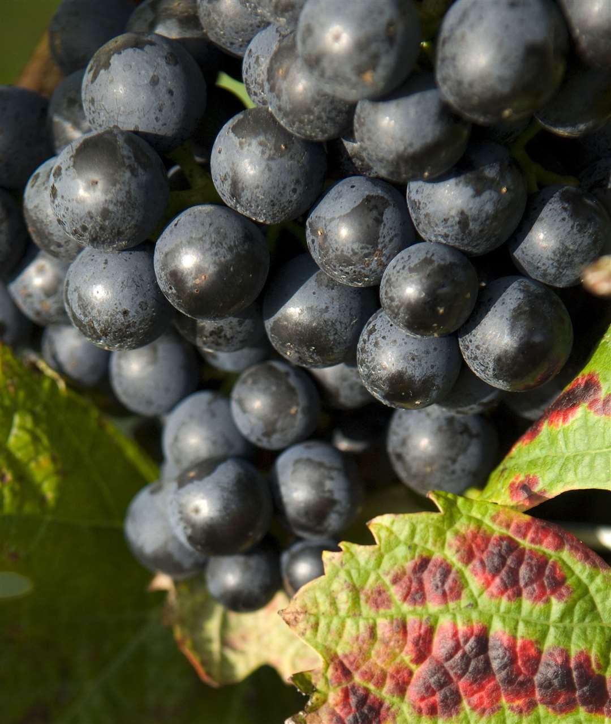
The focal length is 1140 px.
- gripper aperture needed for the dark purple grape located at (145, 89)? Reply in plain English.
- For the dark purple grape located at (145, 89), the width is 1.5 centimetres.
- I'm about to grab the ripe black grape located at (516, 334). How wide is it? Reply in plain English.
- The estimated width of the ripe black grape located at (516, 334) is 1.3 centimetres.
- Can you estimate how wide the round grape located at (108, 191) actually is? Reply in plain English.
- The span of the round grape located at (108, 191) from edge to edge is 1.4 centimetres.
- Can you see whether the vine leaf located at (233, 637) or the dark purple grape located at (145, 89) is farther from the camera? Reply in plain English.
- Of the vine leaf located at (233, 637) and the dark purple grape located at (145, 89), the more remote from the camera is the vine leaf.
